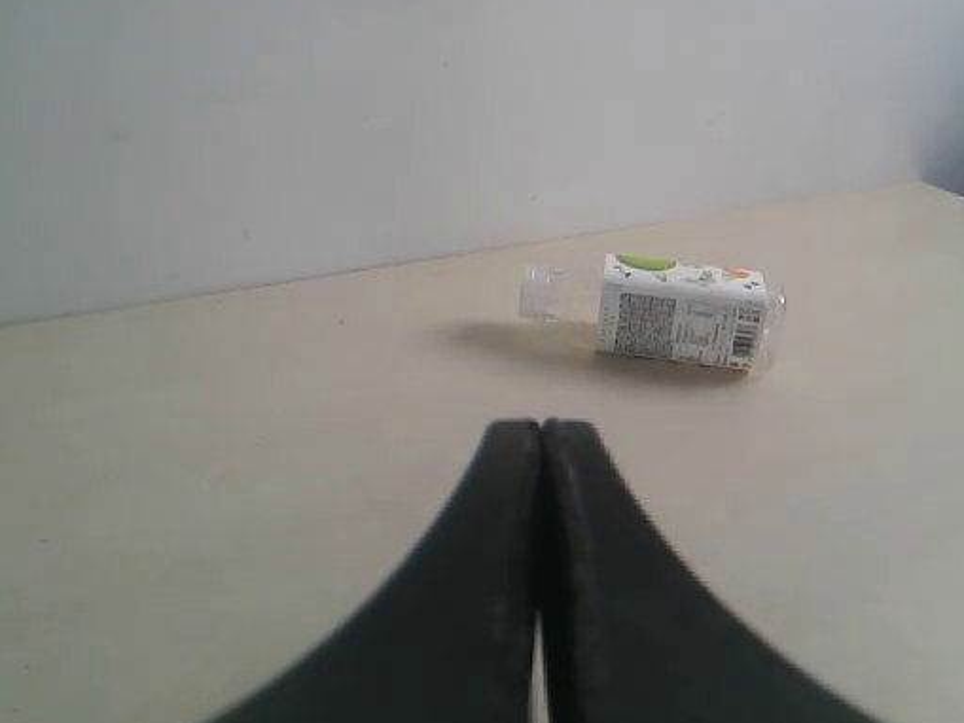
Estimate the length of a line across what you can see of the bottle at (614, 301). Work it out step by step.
Physical size: about 18.0 cm
Edge pixels: (522, 288), (780, 326)
Size in the image = sqrt((780 - 522)^2 + (326 - 288)^2) = 261 px
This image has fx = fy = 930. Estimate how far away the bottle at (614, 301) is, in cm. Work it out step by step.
Distance from the camera = focal length * physical size / size in the image = 930 * 18.0 / 261 = 64.1 cm
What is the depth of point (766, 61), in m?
0.885
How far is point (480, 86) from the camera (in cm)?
73.7
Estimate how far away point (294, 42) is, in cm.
64.7
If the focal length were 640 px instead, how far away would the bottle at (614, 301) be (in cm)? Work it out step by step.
Distance from the camera = focal length * physical size / size in the image = 640 * 18.0 / 261 = 44.1 cm
